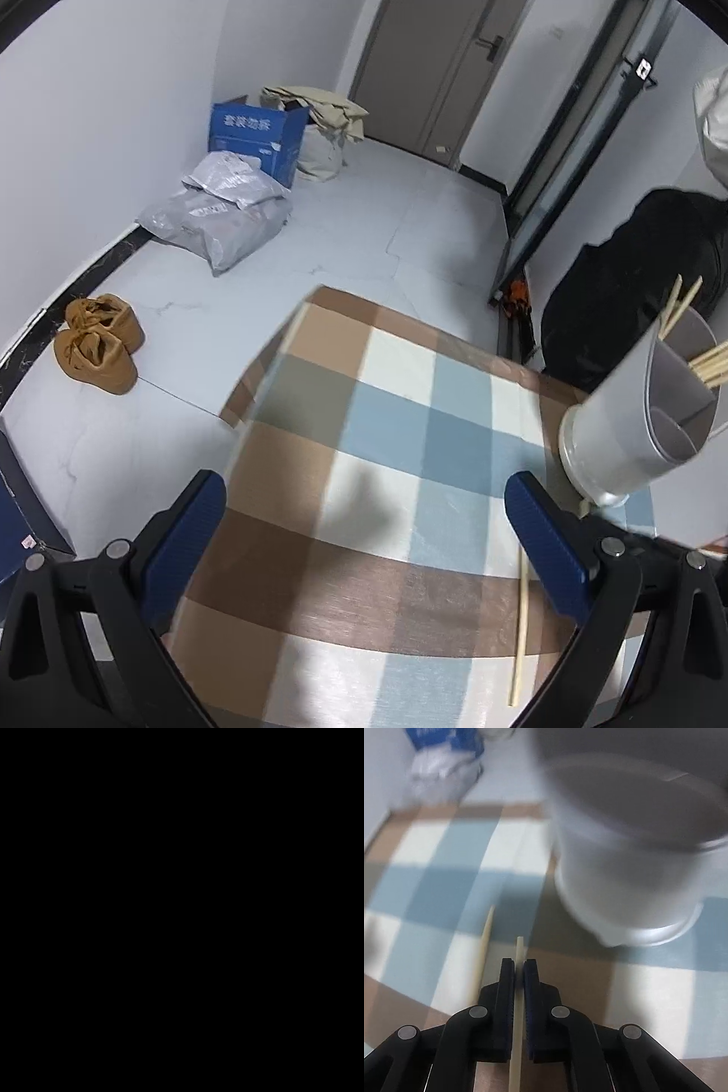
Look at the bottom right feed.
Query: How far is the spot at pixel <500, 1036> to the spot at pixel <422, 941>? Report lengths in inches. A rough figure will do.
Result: 6
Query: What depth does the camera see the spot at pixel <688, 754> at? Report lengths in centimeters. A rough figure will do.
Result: 8
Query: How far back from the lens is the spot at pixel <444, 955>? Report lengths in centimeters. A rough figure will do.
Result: 18
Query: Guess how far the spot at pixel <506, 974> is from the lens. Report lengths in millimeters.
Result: 106
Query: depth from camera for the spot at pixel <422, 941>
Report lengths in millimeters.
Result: 186
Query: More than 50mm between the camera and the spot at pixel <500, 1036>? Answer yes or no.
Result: yes
